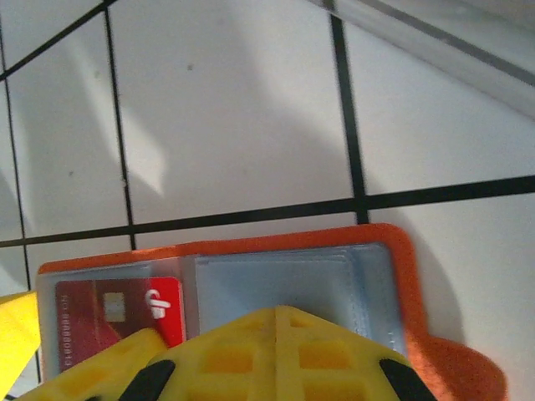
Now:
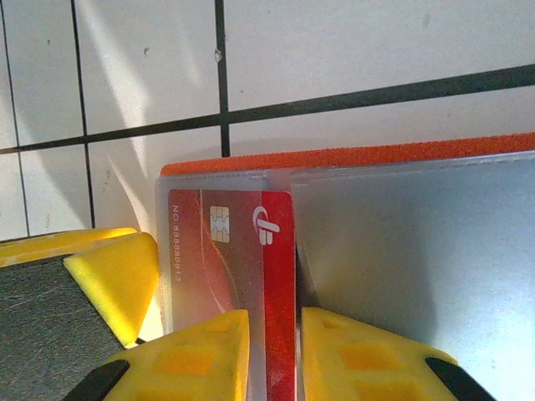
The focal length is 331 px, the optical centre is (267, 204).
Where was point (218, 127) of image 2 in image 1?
[127, 236]
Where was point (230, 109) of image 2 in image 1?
[134, 223]
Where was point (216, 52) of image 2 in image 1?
[122, 179]
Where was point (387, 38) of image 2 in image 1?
[228, 178]
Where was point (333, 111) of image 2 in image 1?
[203, 227]
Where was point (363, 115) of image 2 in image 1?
[221, 230]
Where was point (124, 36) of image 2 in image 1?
[53, 161]
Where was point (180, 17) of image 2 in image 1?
[95, 152]
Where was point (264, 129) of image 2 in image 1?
[160, 238]
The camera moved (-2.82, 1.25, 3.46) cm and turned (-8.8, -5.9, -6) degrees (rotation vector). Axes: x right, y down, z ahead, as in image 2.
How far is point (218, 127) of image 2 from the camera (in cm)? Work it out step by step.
In image 1: (127, 236)
Lens distortion: small
Without the rotation = (127, 236) rotated by (8.8, 5.9, 6) degrees = (166, 172)
Disparity in x = 166 - 218 = -52 px
Pixels from centre = 166 - 267 = -101 px
Depth = (focal length * move right - pixels from centre * move ahead) / disparity = (331 * (-2.82) - (-101) * 3.46) / (-52) = (-933.42 - (-349.46)) / (-52) = -583.96 / (-52) = 11.2 cm
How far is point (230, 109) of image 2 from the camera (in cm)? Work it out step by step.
In image 1: (134, 223)
Lens distortion: small
Without the rotation = (134, 223) rotated by (8.8, 5.9, 6) degrees = (173, 160)
Disparity in x = 173 - 230 = -57 px
Pixels from centre = 173 - 267 = -94 px
Depth = (focal length * move right - pixels from centre * move ahead) / disparity = (331 * (-2.82) - (-94) * 3.46) / (-57) = (-933.42 - (-325.24)) / (-57) = -608.18 / (-57) = 10.7 cm
